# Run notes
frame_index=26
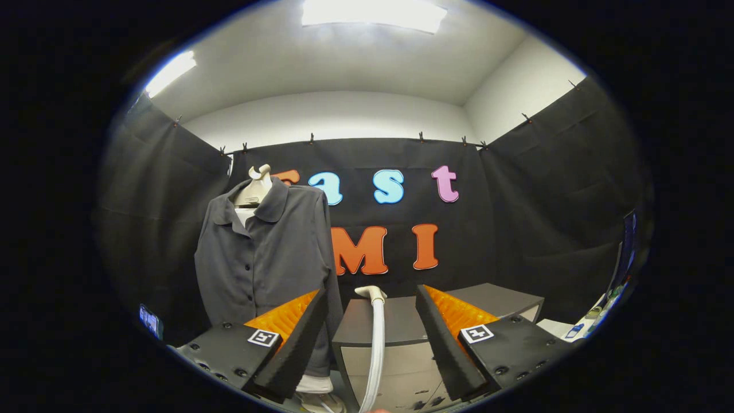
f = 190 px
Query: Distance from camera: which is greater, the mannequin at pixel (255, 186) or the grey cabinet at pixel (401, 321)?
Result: mannequin
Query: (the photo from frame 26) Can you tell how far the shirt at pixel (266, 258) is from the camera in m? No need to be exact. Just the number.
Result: 0.42
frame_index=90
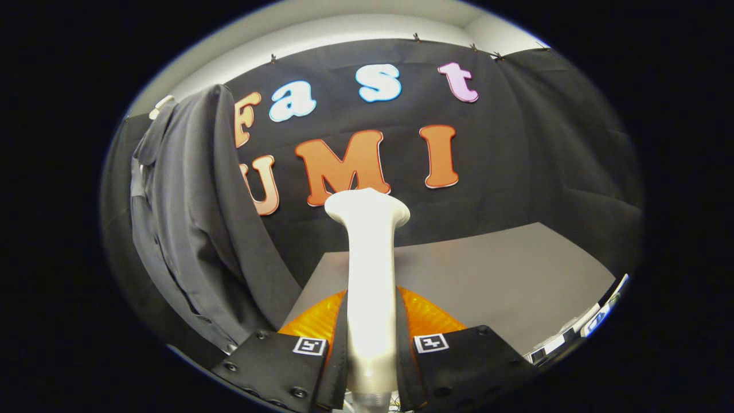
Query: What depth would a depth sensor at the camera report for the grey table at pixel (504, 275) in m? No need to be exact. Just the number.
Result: 0.23
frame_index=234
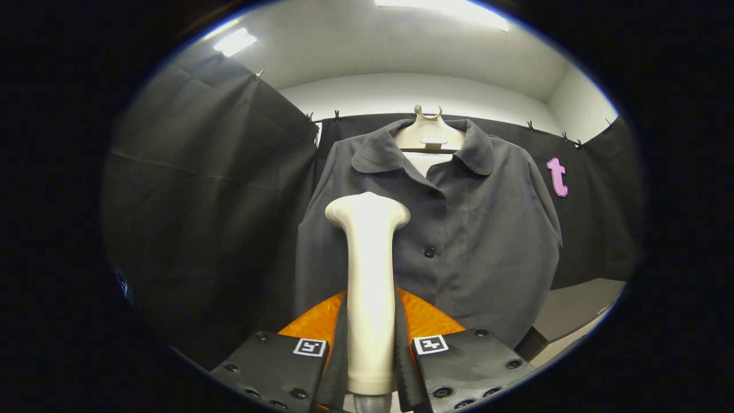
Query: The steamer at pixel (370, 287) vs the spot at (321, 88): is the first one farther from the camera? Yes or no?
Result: No
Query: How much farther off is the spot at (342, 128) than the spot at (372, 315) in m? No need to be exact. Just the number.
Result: 1.22
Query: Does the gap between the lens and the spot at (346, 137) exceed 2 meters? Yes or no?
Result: No
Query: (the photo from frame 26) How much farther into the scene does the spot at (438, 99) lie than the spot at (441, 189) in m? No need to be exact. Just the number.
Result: 0.69
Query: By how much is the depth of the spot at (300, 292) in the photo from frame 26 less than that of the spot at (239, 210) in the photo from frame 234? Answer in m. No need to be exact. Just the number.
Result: 0.28
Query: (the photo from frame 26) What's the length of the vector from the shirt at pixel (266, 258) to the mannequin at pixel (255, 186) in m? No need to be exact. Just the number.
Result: 0.26
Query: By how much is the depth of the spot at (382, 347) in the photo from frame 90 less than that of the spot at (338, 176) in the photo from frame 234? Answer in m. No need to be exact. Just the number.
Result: 0.26
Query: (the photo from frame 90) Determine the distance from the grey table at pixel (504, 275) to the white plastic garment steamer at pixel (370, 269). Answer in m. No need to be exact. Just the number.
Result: 0.25
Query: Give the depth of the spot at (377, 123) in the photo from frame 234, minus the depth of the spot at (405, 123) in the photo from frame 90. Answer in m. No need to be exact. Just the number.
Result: 0.48
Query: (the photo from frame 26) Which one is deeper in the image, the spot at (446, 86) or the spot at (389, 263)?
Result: spot at (446, 86)
